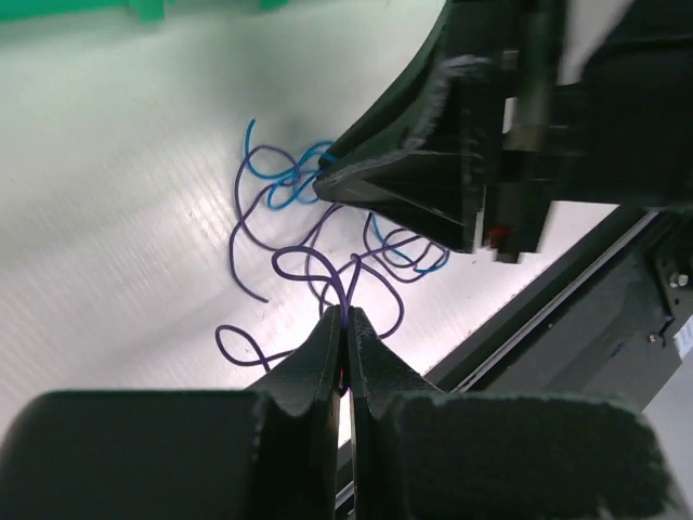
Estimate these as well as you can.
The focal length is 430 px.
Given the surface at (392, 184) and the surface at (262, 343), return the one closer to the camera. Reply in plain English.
For the surface at (392, 184) versus the surface at (262, 343), closer to the camera is the surface at (392, 184).
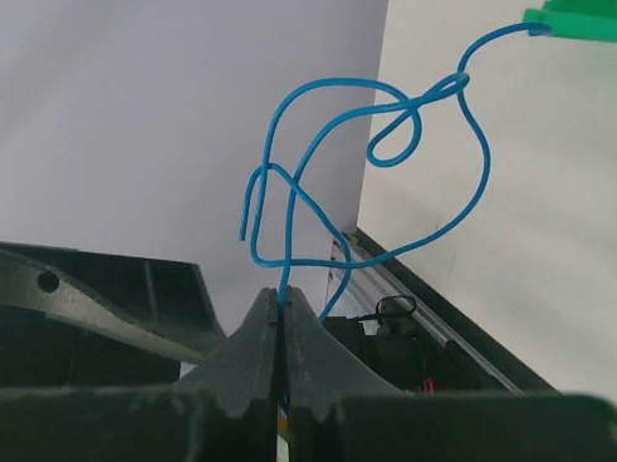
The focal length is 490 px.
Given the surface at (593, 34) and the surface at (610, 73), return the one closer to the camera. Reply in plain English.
For the surface at (593, 34) versus the surface at (610, 73), closer to the camera is the surface at (593, 34).
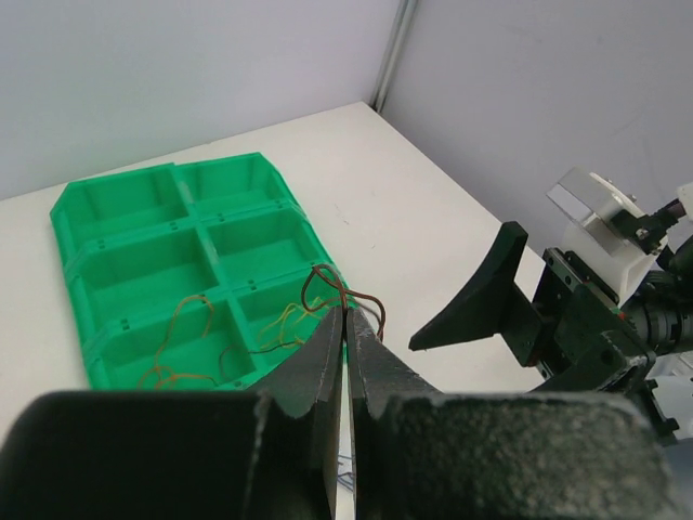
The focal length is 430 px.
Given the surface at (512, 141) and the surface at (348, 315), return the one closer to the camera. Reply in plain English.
For the surface at (512, 141) versus the surface at (348, 315), closer to the camera is the surface at (348, 315).
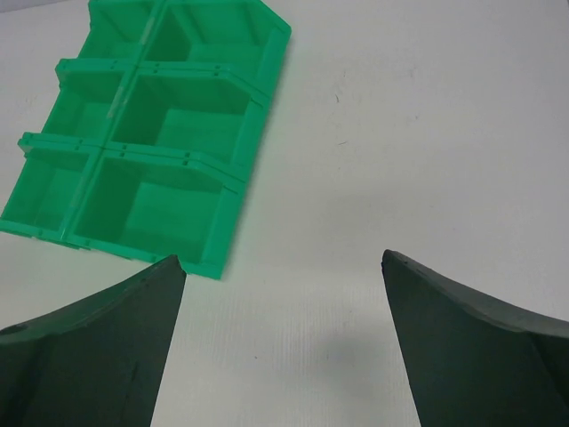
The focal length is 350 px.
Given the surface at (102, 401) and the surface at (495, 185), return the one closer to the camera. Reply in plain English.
For the surface at (102, 401) versus the surface at (495, 185), closer to the camera is the surface at (102, 401).
